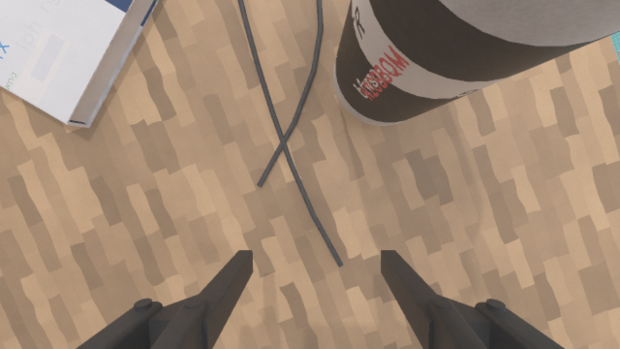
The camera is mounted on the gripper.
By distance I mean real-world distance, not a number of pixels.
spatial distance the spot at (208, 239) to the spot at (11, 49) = 16 centimeters
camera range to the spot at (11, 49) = 15 centimeters
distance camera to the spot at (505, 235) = 17 centimeters
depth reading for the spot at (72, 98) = 15 centimeters
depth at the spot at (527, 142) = 17 centimeters
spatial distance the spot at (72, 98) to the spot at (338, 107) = 16 centimeters
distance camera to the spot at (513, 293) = 17 centimeters
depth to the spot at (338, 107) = 17 centimeters
